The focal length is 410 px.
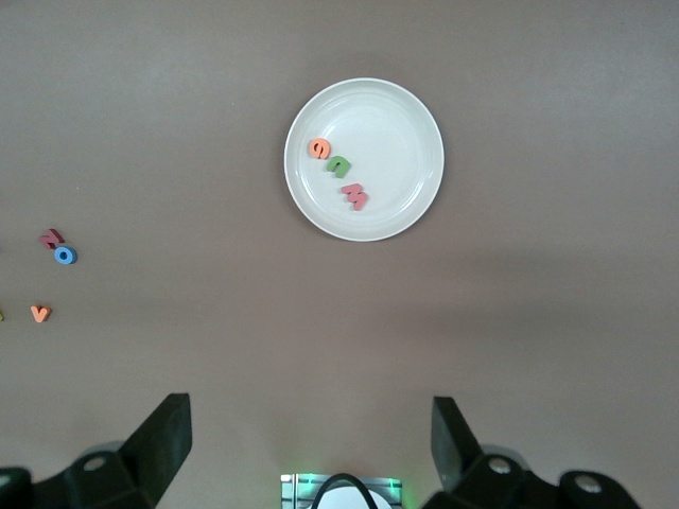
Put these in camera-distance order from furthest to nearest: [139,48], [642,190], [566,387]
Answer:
[566,387]
[642,190]
[139,48]

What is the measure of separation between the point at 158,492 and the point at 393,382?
0.52 meters

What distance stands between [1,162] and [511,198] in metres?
0.68

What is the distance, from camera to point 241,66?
0.51 meters

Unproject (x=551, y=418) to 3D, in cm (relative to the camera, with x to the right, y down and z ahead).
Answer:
(31.9, 24.8, 62.2)

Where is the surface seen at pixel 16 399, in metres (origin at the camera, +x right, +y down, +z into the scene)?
(-0.506, 0.223, 0.632)

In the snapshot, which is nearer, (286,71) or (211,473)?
(286,71)

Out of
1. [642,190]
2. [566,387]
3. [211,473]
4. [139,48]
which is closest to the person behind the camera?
[139,48]

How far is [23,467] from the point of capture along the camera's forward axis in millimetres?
661

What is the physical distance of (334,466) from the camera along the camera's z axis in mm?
652

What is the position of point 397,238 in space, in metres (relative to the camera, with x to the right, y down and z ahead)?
(0.074, -0.024, 0.556)

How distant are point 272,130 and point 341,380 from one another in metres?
0.37

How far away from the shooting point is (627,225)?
0.55 meters

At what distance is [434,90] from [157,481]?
504 millimetres

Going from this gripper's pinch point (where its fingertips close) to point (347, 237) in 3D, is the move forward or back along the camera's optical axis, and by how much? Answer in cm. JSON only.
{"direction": "forward", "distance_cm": 37.4}

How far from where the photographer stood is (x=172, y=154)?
1.751 feet

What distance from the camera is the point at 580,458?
2.099ft

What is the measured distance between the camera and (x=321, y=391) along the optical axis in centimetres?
61.8

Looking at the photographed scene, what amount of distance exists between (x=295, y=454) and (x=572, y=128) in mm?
615

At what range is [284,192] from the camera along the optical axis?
1.786 feet

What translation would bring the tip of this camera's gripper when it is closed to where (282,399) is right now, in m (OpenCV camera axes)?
(-0.080, 0.158, 0.459)

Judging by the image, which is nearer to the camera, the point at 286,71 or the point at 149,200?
the point at 286,71

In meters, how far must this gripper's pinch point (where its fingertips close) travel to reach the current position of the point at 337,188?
0.40

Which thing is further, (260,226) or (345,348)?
(345,348)

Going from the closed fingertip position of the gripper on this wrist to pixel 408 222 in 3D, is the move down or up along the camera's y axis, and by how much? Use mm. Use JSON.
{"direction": "up", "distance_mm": 104}

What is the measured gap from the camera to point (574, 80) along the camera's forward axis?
50.3 cm

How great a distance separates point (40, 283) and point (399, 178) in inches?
20.79
